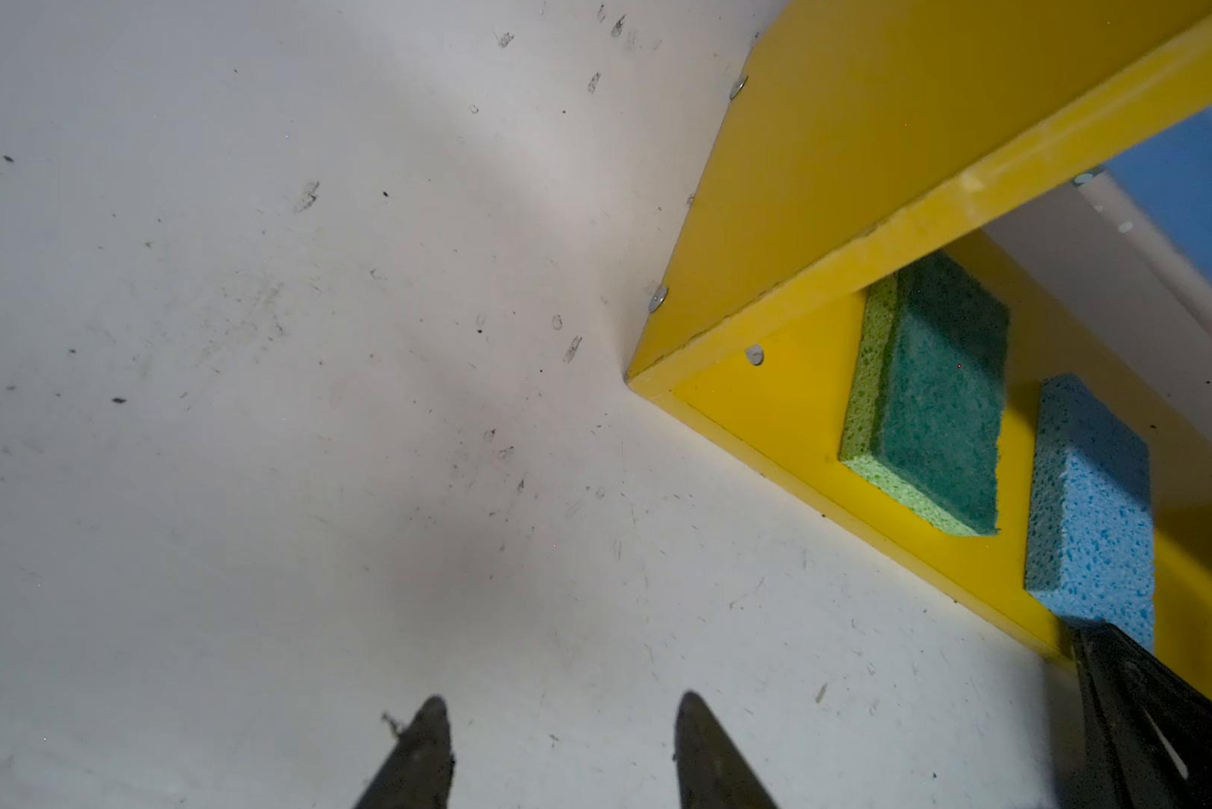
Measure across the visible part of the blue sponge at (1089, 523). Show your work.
True size ≈ 11.5 cm
Edges: (1089, 391), (1089, 620)
Size in pixels = 620 − 391 = 229 px
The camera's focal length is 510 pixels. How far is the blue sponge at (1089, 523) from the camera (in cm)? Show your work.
Depth = focal length × true size / size in pixels = 510 × 11.5 / 229 = 25.6 cm
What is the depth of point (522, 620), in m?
0.161
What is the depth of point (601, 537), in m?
0.178
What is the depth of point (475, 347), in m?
0.174
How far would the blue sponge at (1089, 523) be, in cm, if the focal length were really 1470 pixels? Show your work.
Depth = focal length × true size / size in pixels = 1470 × 11.5 / 229 = 73.8 cm
